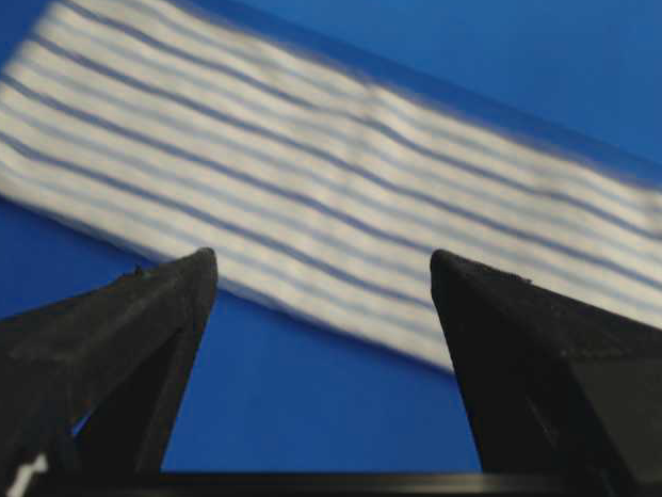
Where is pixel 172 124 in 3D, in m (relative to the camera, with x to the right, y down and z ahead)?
(-0.078, -0.061, 0.331)

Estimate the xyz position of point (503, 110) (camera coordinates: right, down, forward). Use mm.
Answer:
(94, -75, 367)

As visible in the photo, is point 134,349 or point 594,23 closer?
point 134,349

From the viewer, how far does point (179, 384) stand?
13.9cm

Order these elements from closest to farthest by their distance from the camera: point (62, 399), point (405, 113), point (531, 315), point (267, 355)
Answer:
point (62, 399), point (531, 315), point (267, 355), point (405, 113)

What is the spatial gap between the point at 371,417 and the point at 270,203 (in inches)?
4.34

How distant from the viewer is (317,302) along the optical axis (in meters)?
0.310

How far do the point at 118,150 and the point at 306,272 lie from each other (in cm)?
10.7

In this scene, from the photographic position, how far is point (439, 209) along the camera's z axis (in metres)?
0.338

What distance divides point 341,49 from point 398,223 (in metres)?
0.103

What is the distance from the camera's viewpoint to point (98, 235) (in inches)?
11.97

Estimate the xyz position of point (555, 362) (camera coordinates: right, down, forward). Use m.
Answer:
(0.031, 0.016, 0.093)

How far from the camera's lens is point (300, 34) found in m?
0.361

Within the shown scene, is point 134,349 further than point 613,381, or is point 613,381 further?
point 134,349

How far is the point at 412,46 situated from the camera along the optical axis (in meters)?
0.372

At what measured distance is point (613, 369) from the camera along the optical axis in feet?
0.298

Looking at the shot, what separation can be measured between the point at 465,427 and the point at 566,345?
213 millimetres

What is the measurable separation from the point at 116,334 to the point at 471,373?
0.071m

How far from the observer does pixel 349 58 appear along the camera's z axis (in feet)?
1.186

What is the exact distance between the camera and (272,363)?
29.7 cm

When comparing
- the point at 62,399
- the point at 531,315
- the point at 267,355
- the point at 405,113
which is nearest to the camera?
the point at 62,399

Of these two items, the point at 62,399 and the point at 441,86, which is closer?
the point at 62,399

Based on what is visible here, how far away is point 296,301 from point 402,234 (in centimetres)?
6.3
